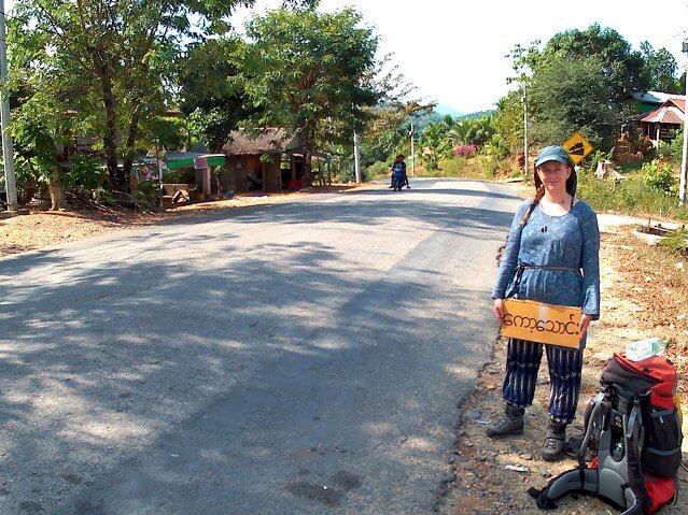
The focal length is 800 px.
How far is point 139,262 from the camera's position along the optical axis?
35.8ft

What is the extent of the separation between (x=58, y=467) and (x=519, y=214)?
3130mm

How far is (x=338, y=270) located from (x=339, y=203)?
38.6ft

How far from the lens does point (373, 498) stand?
4.30 m

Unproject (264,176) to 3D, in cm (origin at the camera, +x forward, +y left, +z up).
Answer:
(3952, 393, 394)

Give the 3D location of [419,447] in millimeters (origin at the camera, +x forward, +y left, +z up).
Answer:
(4999, -467, -1188)

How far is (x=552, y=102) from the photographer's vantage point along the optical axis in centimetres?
5348

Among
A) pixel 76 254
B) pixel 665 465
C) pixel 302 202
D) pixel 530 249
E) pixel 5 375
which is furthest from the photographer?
pixel 302 202

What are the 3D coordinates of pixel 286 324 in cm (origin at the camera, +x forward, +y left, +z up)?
(771, 55, -64)

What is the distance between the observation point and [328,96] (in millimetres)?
35791

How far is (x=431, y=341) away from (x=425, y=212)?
38.7 feet

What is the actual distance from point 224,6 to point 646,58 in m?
67.2

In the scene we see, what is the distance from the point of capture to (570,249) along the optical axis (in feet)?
15.8

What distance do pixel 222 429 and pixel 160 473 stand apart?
73 cm

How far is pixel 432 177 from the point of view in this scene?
60.3 metres

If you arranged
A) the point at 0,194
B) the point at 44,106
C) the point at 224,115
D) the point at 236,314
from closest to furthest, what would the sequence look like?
the point at 236,314 → the point at 44,106 → the point at 0,194 → the point at 224,115

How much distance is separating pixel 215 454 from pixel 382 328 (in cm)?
321

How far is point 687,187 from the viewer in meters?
35.0

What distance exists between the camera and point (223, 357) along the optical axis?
660 centimetres

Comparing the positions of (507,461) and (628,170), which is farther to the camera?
(628,170)

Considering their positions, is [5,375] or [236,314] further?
[236,314]

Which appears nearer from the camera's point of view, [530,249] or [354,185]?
[530,249]

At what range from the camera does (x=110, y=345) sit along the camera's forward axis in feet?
22.2
